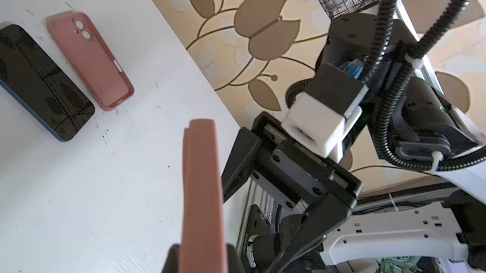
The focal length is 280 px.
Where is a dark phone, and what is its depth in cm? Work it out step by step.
Location: (6, 53)
Edges: (15, 98), (52, 61)
Span in pixels = √((52 - 15)² + (98 - 61)²) = 52 px
Real span ≈ 6.7 cm
Depth = focal length · real span / span in pixels = 280 · 6.7 / 52 = 36.1 cm
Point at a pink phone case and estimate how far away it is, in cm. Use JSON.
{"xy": [74, 32], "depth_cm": 43.6}
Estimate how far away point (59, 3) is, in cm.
44.2
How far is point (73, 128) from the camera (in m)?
0.37
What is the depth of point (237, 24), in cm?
68.7
